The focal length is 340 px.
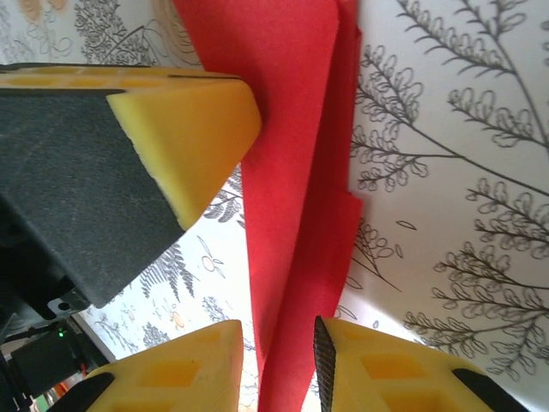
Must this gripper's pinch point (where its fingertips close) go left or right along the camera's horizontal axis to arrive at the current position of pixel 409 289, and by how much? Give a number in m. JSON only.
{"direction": "right", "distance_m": 0.034}

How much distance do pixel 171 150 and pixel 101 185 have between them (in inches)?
0.64

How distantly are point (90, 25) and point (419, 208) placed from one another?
0.536ft

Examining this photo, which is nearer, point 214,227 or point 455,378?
point 455,378

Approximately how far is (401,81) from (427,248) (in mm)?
40

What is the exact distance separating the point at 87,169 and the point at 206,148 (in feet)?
0.085

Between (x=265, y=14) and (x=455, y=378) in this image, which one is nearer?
(x=455, y=378)

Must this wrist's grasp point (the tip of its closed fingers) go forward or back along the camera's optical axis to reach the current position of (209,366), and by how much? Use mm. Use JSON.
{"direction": "back", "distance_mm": 28}

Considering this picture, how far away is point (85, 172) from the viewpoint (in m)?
0.068

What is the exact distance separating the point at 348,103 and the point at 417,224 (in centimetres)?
3.4

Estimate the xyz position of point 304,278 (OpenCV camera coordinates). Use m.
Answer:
(0.009, 0.023, 0.107)

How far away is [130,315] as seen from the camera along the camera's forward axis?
26.0cm

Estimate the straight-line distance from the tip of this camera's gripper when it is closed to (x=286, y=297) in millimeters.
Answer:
20

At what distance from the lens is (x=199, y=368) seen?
67 mm

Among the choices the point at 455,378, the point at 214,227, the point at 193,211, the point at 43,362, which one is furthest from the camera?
the point at 43,362

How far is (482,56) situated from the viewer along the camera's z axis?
0.063m

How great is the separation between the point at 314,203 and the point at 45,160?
0.214 feet

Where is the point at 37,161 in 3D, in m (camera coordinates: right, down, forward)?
(-0.047, -0.009, 0.065)

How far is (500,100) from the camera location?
2.48 inches

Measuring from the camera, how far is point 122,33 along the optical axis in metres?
0.138

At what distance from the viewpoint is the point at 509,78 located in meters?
0.061

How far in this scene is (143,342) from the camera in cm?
26.2

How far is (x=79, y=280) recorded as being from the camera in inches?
3.16

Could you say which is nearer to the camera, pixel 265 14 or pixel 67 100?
pixel 67 100

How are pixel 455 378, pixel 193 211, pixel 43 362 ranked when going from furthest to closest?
pixel 43 362
pixel 193 211
pixel 455 378

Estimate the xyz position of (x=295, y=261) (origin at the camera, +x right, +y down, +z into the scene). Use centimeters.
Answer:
(0.6, 1.8, 10.7)

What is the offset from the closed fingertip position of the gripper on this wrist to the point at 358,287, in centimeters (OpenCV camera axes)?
(2.4, -1.1, 0.8)
